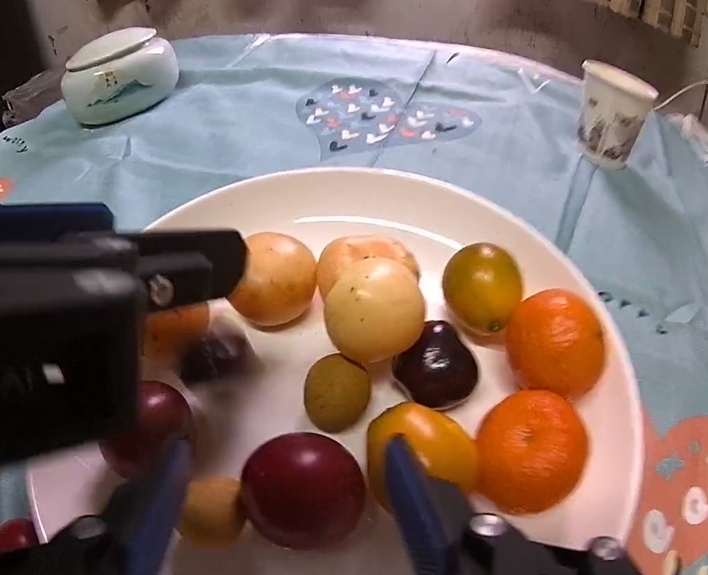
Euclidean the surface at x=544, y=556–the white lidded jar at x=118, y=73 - 18.8in.
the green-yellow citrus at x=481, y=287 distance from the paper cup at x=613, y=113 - 10.0in.
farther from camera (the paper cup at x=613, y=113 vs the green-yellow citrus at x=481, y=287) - The paper cup.
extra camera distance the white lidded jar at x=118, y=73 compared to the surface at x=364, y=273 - 7.7in.
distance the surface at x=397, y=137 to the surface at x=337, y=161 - 2.4in.
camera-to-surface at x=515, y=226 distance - 8.2in.
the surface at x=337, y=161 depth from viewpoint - 12.3in.
